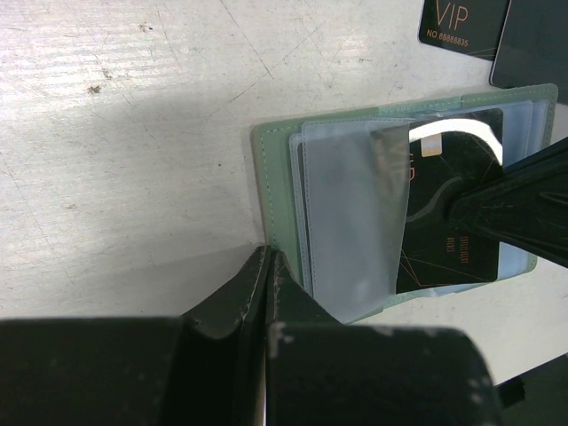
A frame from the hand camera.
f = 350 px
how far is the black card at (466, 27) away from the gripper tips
around 138 millimeters
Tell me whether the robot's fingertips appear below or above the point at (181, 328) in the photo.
above
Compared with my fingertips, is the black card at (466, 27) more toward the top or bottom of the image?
top
